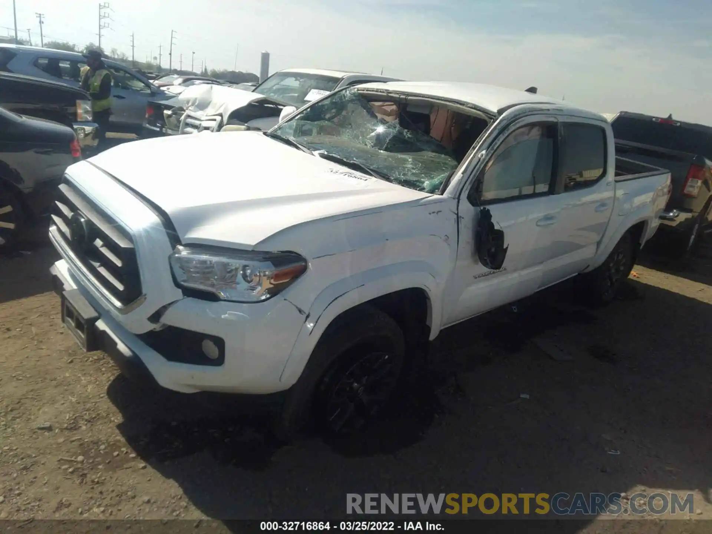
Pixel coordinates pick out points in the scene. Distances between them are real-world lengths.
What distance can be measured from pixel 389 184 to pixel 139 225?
4.58 feet

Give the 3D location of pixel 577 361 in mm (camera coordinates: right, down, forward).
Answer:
(1818, 772, 4551)

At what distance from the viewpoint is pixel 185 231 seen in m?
2.40

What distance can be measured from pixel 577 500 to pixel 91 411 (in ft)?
8.86

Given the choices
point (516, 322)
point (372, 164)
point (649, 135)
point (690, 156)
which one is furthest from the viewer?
point (649, 135)

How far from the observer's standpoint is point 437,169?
3404 mm

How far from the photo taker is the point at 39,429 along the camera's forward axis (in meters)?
2.88

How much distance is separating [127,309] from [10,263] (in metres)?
3.10

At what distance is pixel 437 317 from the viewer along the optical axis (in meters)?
3.25

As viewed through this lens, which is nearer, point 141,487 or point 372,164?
point 141,487

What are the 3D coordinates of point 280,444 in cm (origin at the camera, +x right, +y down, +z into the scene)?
(-41, 96, 300)

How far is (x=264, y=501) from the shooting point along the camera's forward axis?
8.67 ft

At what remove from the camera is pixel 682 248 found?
766cm

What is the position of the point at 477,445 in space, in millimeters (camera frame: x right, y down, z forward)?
(715, 1053, 3271)

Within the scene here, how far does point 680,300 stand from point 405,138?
171 inches

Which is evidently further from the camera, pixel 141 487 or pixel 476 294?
pixel 476 294

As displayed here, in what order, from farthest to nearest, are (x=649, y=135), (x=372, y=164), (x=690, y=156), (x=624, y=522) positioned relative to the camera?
(x=649, y=135), (x=690, y=156), (x=372, y=164), (x=624, y=522)

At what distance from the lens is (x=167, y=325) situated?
2422 millimetres

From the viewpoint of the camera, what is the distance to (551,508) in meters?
2.91

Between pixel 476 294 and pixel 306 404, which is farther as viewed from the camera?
pixel 476 294

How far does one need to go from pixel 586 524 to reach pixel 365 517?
1.16 m

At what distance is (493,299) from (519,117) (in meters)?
1.21

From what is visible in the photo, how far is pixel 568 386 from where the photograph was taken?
4.12 meters
